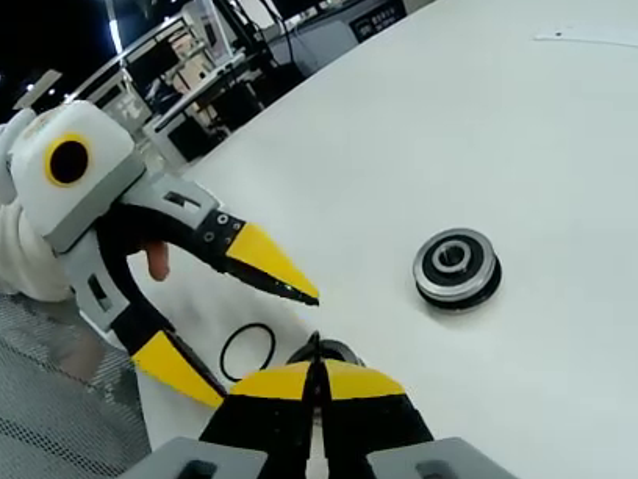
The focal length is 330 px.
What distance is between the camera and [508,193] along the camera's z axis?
0.591 feet

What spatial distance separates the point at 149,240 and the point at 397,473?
0.182 metres

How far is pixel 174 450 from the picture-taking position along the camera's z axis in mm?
53

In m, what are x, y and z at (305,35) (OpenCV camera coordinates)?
(-0.087, -1.465, 2.062)

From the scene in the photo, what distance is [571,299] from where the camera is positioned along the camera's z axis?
0.386 ft

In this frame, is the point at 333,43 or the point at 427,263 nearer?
the point at 427,263

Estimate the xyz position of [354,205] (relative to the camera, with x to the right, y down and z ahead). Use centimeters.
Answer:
(2.7, -2.6, 25.2)

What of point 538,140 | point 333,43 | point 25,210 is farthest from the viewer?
point 333,43

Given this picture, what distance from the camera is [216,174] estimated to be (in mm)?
474

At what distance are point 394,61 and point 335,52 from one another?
1.873m

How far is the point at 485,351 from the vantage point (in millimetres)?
128

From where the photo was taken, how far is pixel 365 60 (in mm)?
545

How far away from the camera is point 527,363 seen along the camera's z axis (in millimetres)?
113

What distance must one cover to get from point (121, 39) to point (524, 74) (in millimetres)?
5903

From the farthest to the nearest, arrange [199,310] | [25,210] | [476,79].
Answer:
[476,79] → [199,310] → [25,210]

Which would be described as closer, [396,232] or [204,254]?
[204,254]

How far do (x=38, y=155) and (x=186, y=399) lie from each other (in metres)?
0.173

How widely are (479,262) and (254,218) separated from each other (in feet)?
0.740

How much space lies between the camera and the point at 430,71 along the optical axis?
366mm

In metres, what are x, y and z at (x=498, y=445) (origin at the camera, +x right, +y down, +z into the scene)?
(0.069, 0.082, 0.097)

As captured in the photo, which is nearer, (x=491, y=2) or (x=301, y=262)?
(x=301, y=262)

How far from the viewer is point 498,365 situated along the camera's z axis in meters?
0.121

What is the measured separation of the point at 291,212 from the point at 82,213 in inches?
7.06
